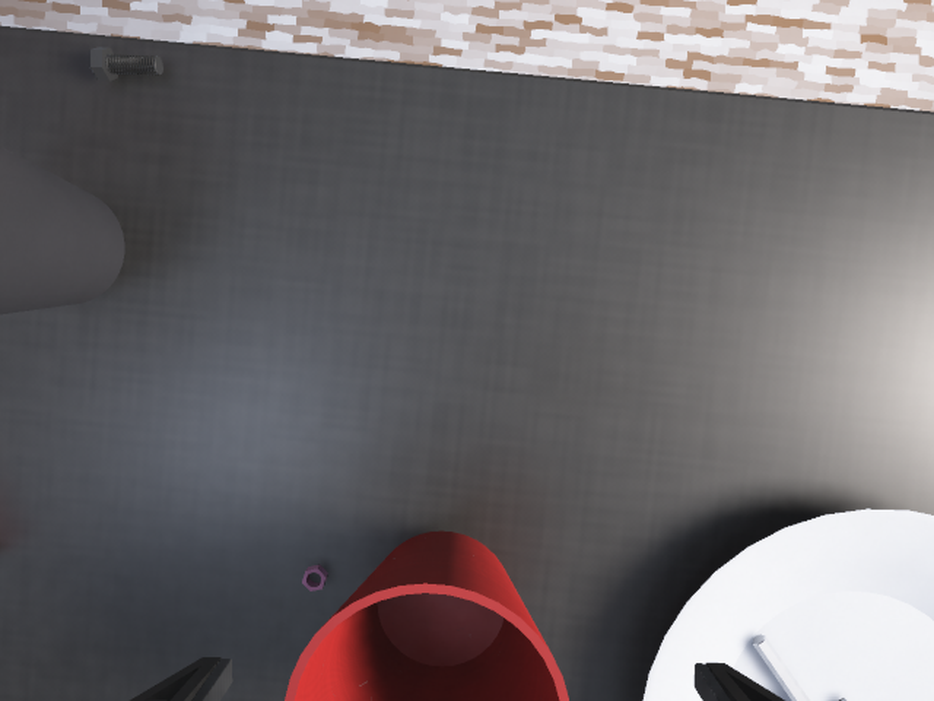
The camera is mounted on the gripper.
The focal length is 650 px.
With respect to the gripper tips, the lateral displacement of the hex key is 13.9 cm to the right.
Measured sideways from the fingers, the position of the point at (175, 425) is 13.2 cm to the left.
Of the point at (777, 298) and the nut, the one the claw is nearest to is the nut.
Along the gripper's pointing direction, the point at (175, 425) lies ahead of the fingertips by 16.9 cm.
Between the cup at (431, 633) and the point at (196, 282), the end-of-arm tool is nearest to the cup at (431, 633).
